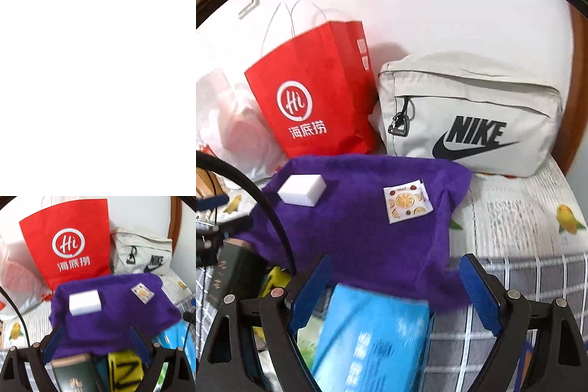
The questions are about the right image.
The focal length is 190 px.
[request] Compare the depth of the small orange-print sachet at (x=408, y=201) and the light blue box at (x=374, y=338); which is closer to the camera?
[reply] The light blue box.
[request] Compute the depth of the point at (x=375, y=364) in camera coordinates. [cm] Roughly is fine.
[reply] 10cm.
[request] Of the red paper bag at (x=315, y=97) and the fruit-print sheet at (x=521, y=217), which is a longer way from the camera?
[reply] The red paper bag.
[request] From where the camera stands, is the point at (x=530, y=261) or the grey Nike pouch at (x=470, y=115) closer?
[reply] The point at (x=530, y=261).
